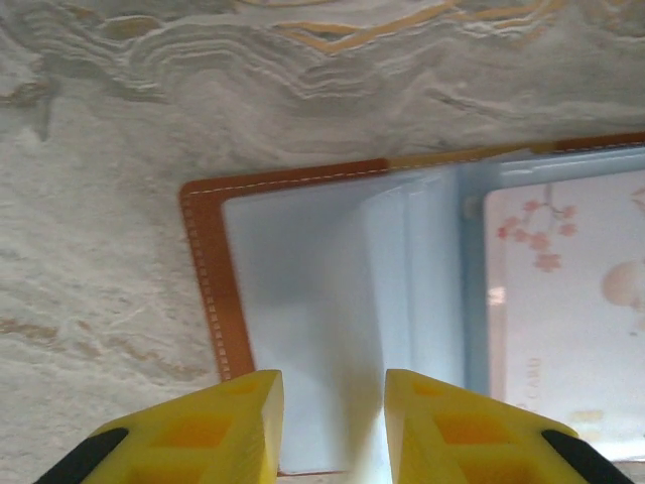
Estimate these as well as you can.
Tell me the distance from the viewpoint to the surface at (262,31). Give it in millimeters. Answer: It's 102mm away.
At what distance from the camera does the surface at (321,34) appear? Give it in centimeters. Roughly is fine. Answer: 10cm.
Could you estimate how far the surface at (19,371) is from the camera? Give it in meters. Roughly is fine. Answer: I'd estimate 0.14m.
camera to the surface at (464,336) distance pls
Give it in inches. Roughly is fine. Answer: Close to 4in.
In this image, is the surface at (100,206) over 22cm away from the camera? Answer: No.
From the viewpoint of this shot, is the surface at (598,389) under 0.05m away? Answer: No.
